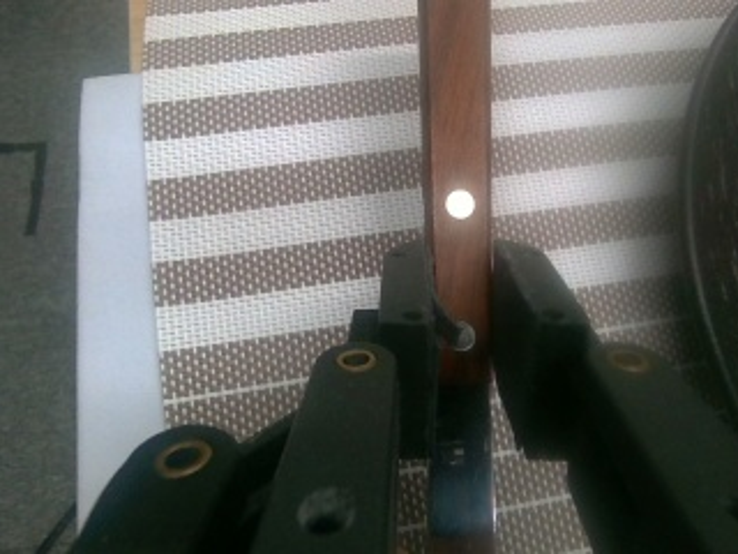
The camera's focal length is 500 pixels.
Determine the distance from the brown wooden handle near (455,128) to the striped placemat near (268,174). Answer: 62 mm
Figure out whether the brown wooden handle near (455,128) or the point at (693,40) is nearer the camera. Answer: the brown wooden handle near (455,128)
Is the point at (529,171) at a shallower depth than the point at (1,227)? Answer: yes
